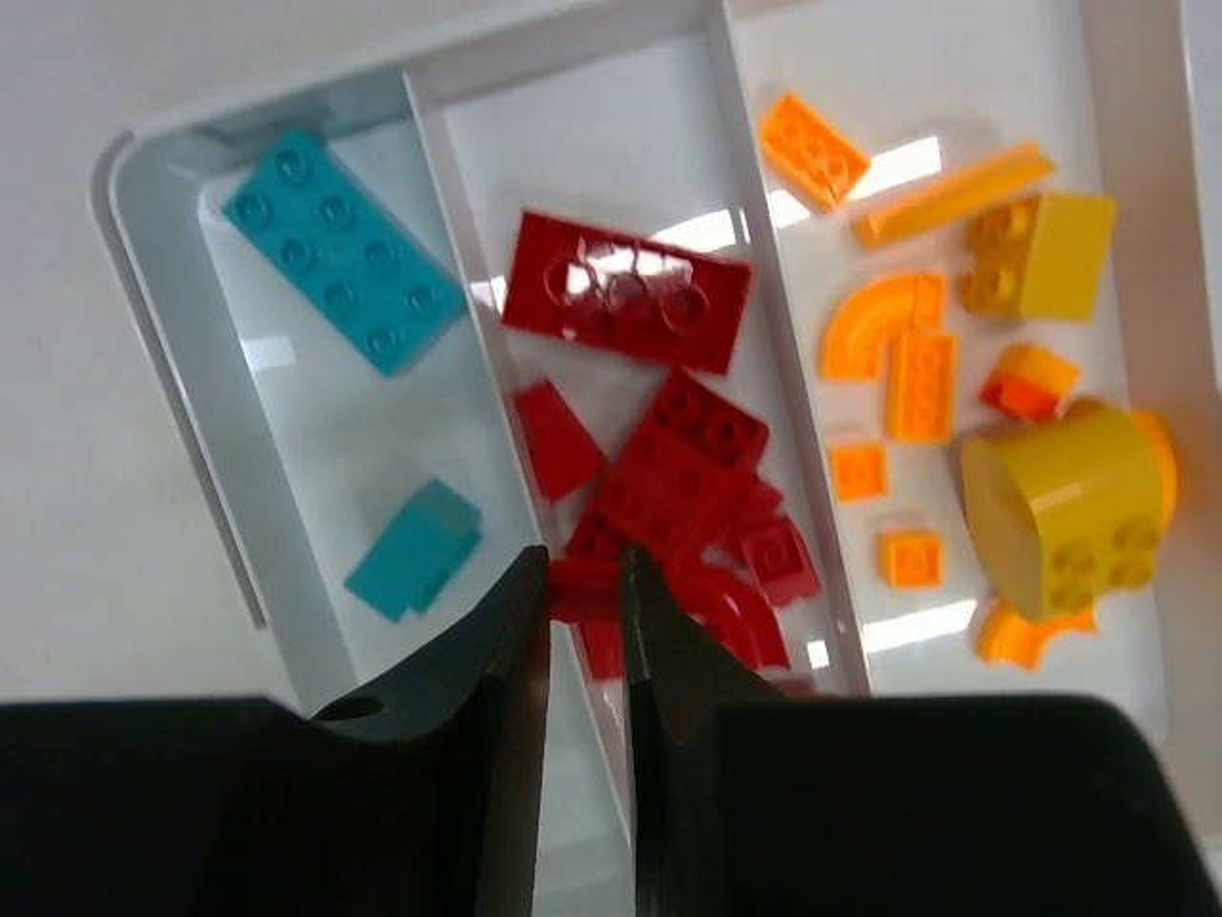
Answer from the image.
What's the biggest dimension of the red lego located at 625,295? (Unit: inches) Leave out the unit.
2.4
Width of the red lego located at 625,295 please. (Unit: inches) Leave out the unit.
1.2
